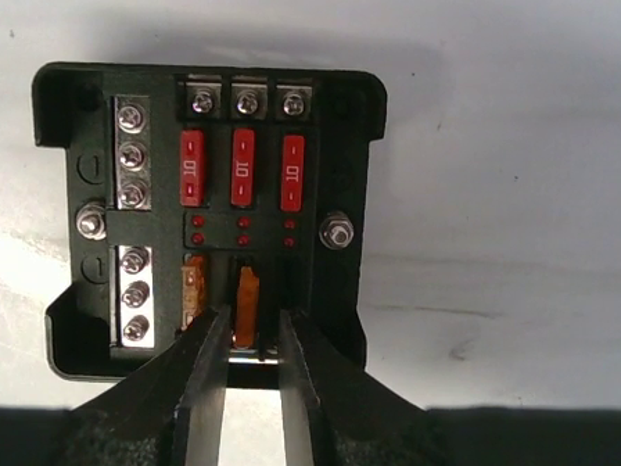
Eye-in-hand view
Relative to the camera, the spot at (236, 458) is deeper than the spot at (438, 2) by 26 mm.
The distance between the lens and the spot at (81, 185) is 146 mm.
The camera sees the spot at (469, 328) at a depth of 184 mm.
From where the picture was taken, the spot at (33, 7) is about 156 mm away.
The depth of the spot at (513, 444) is 33 mm.
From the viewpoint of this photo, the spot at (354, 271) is 155 mm away.
